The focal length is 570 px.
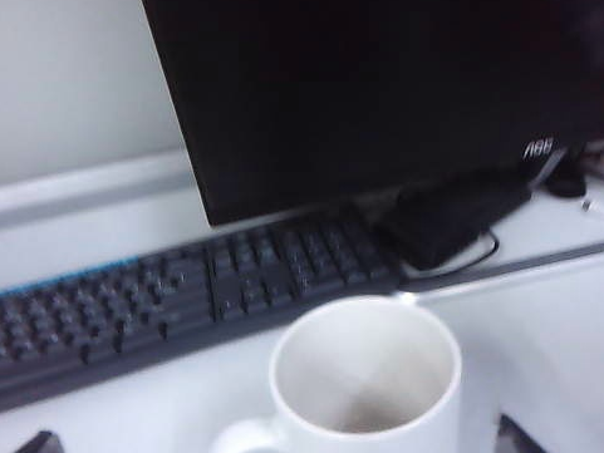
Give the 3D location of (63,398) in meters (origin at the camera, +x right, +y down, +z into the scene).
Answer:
(-0.177, 0.128, 0.438)

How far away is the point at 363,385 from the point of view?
0.990 ft

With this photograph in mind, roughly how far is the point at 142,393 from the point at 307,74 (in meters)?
0.26

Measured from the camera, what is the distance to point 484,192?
20.79 inches

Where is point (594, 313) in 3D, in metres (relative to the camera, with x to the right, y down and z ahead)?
(0.220, 0.065, 0.422)

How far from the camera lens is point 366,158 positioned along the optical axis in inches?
17.26

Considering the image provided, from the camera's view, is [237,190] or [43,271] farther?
[43,271]

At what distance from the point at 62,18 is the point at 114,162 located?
125mm

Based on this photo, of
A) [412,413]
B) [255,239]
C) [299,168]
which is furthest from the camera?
[255,239]

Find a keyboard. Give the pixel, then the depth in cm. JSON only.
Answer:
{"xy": [107, 313], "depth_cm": 47.4}

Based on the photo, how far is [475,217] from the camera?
508 mm

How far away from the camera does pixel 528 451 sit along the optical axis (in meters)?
0.08

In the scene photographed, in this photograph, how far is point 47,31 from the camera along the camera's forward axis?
45.4 centimetres

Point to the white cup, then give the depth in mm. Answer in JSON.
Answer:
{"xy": [369, 414], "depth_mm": 311}

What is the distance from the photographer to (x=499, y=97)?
0.43m

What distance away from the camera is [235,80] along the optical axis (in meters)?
0.39

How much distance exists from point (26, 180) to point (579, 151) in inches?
20.85

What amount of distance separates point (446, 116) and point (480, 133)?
3.4 centimetres

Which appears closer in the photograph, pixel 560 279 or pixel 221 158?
pixel 221 158
